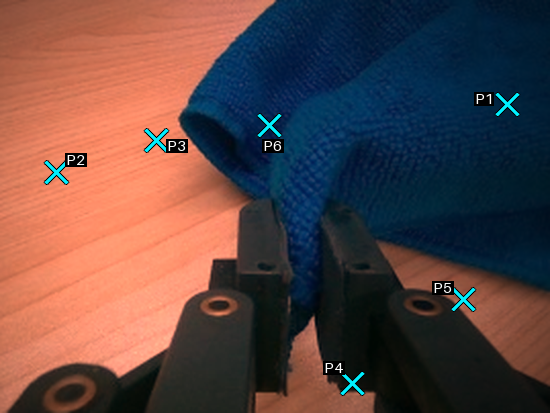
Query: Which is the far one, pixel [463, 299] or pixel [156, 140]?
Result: Pixel [156, 140]
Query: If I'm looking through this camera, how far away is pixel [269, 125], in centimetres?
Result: 14.6 cm
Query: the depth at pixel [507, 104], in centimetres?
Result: 12.9 cm
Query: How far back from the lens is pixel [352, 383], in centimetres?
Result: 8.0 cm
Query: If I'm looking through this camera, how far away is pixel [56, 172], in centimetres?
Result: 15.1 cm
